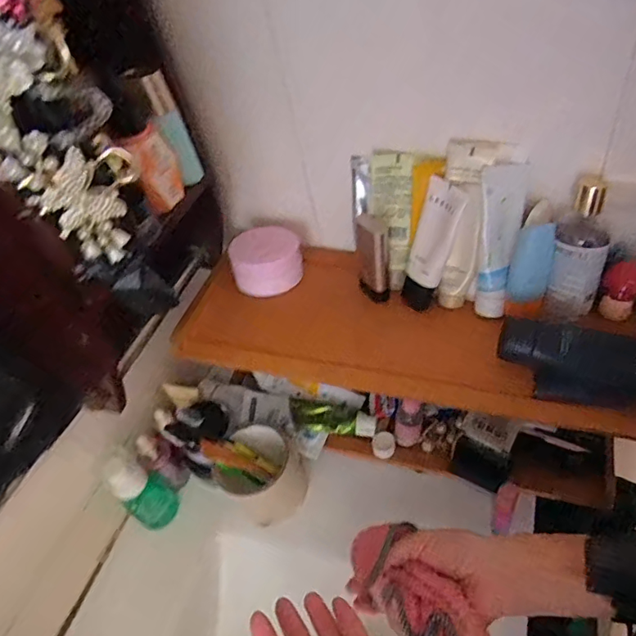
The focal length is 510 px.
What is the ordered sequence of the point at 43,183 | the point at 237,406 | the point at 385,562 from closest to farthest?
the point at 43,183 → the point at 385,562 → the point at 237,406

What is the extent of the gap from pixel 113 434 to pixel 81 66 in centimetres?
36.9

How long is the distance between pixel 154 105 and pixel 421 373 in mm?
340

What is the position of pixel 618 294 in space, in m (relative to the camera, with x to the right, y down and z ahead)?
(0.306, -0.024, 0.482)

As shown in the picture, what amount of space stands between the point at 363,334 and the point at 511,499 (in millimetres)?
260

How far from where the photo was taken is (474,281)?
506mm

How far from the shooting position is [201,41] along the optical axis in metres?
0.49

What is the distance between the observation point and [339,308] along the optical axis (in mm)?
570

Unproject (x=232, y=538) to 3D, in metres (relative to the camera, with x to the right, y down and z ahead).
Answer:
(-0.096, 0.258, 0.606)

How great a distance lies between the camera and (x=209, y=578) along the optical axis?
0.60 metres

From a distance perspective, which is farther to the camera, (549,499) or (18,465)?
(549,499)

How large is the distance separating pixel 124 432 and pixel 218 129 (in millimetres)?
350

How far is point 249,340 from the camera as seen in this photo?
1.831ft

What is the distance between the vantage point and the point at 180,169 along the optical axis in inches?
19.30

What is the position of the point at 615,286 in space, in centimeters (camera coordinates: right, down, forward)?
(30.2, -3.2, 48.0)

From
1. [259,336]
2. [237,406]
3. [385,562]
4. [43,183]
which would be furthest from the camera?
[237,406]

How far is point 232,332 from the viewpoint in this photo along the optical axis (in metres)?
0.56

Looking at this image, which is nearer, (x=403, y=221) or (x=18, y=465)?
(x=18, y=465)

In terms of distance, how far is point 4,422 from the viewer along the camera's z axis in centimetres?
43.4

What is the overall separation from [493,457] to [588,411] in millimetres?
158

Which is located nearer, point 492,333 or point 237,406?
point 492,333

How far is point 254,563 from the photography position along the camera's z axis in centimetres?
60.0

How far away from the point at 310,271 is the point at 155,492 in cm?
30.9
